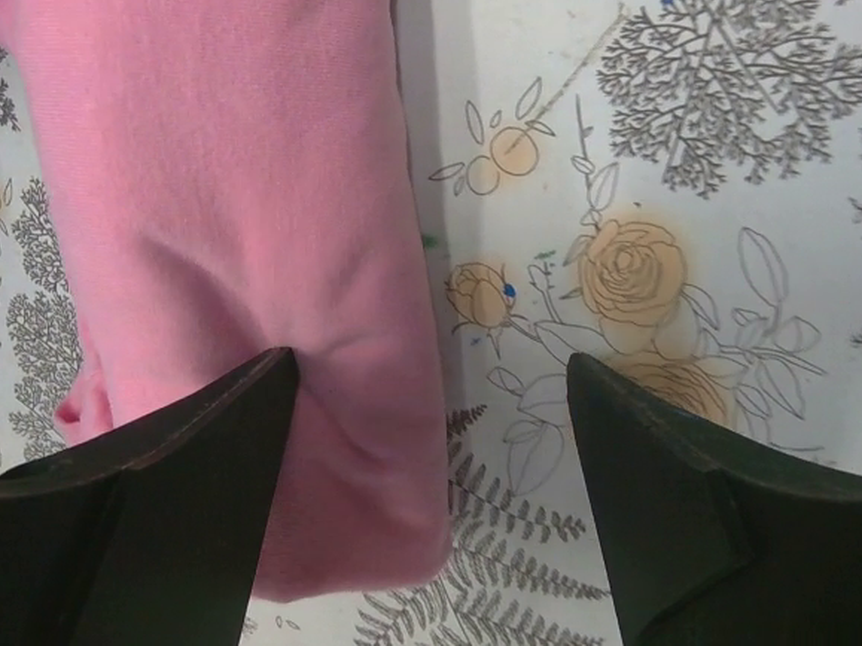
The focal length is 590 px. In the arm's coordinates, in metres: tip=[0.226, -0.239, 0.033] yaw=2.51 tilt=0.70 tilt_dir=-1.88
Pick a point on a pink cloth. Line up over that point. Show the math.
Pink cloth: at (210, 79)
Going straight down, the gripper lands at: (432, 361)
Gap right in the image ≈ -0.047 m
Gap up in the image ≈ 0.069 m
Image right, in the arm's axes = (cos(yaw), sin(yaw)) = (cos(2.51), sin(2.51)) = (-0.807, 0.590)
Image up, in the arm's axes = (-sin(yaw), cos(yaw)) = (-0.590, -0.807)
Move = gap right × image right + gap up × image up = -0.047 × (-0.807, 0.590) + 0.069 × (-0.590, -0.807) = (-0.003, -0.083) m
Target = tip + move = (0.226, -0.239) + (-0.003, -0.083) = (0.223, -0.322) m
Length of the move = √((-0.003)² + (-0.083)²) = 0.083 m
Lined up before moving (within 0.02 m)? 0.083 ≥ 0.02, so no
